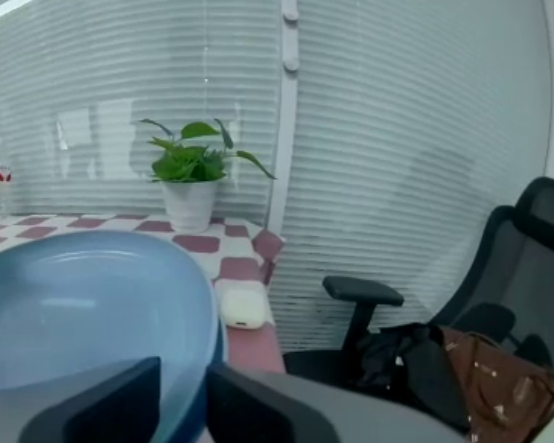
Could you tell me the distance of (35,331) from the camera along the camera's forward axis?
9.8 cm

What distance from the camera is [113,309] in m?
0.135

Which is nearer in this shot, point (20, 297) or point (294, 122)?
point (20, 297)

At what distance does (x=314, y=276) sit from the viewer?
2.047 ft

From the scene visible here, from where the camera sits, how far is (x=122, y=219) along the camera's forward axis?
0.419 metres

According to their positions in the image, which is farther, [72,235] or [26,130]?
[26,130]

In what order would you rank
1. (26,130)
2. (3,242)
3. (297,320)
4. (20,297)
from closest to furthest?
(20,297) < (3,242) < (26,130) < (297,320)

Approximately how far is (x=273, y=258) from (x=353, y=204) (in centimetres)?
23.9

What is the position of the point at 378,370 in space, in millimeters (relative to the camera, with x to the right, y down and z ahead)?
(240, 304, 455)

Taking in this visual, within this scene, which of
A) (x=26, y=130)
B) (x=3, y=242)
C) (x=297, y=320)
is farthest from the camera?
(x=297, y=320)

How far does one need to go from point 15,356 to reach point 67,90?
0.569m

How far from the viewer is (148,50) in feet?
1.256

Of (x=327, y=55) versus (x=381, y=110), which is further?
(x=381, y=110)

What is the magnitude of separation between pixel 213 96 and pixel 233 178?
0.595 ft

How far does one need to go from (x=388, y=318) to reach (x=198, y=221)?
0.704 metres

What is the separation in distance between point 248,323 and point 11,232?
54.3 centimetres

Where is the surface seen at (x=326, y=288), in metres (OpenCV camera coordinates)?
(0.120, 0.151, 0.545)

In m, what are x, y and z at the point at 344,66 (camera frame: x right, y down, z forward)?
(0.162, -0.325, 0.476)

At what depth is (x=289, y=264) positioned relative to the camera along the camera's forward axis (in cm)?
59.5

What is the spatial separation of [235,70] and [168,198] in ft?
1.003

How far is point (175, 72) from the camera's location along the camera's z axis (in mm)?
414

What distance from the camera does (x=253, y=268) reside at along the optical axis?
31.2cm

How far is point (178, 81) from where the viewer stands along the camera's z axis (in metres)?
0.421
